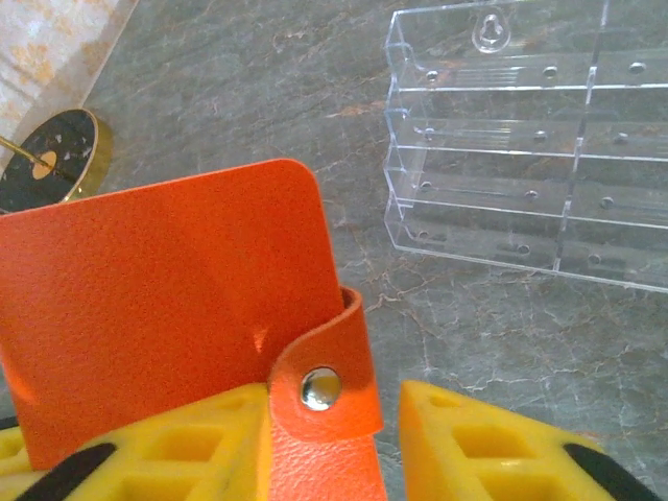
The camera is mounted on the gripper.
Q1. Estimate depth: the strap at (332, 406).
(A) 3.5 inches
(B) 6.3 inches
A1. A

